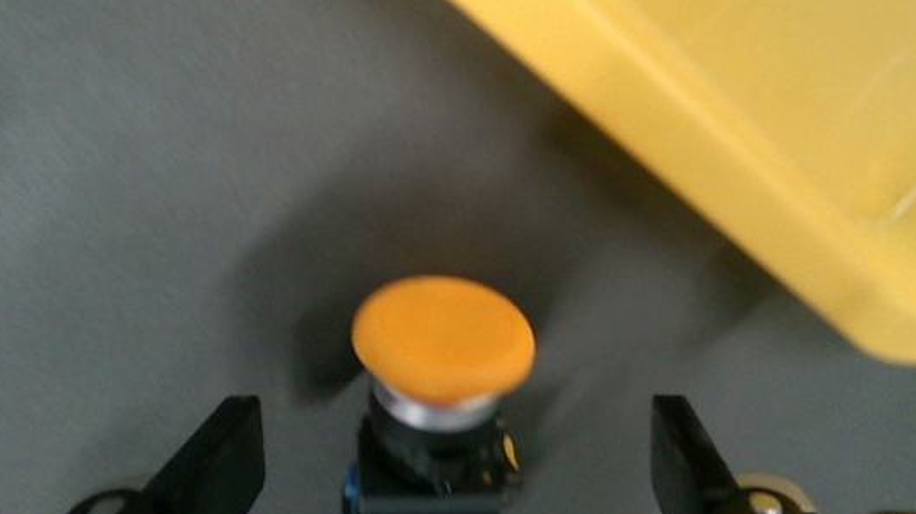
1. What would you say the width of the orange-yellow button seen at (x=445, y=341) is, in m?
about 0.037 m
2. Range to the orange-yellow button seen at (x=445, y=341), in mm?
about 134 mm
